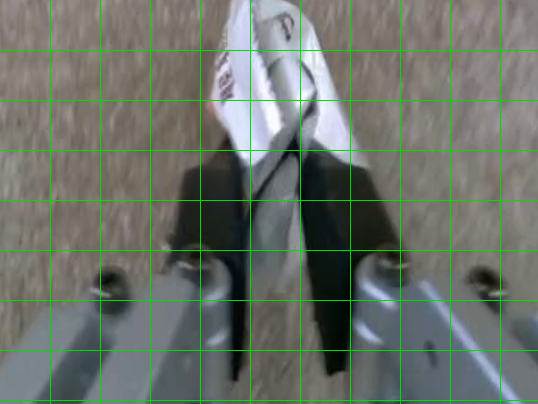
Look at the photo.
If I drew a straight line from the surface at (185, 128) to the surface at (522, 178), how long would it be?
10.5 cm

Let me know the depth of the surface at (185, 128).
14.3 cm

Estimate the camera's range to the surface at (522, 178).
13.8 cm

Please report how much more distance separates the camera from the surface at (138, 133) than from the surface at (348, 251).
5.0 cm

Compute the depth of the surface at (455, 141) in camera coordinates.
14.1 cm

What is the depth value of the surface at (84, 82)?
14.0 cm

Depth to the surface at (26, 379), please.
6.2 cm

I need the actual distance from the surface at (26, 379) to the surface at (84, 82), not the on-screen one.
9.6 cm

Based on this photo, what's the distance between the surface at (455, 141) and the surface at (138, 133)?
10.1 cm

